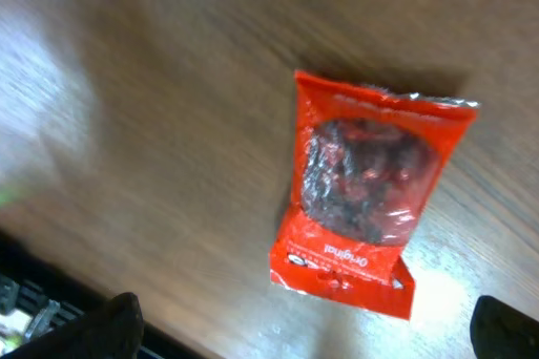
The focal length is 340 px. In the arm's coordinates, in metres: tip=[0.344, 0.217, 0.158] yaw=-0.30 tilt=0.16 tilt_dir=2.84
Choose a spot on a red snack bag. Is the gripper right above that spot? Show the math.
Red snack bag: pixel (378, 136)
Spot straight below the gripper: (340, 157)
Gap right in the image ≈ 0.022 m
Gap up in the image ≈ 0.013 m
Image right, in the arm's axes = (cos(yaw), sin(yaw)) = (cos(-0.30), sin(-0.30)) = (0.955, -0.296)
Image up, in the arm's axes = (-sin(yaw), cos(yaw)) = (0.296, 0.955)
Move = gap right · image right + gap up · image up = 0.022 · (0.955, -0.296) + 0.013 · (0.296, 0.955) = (0.025, 0.006) m
Target = tip + move = (0.344, 0.217) + (0.025, 0.006) = (0.369, 0.223) m
Distance to move = √(0.025² + 0.006²) = 0.026 m
Lined up (within 0.02 m)? 0.026 ≥ 0.02, so no
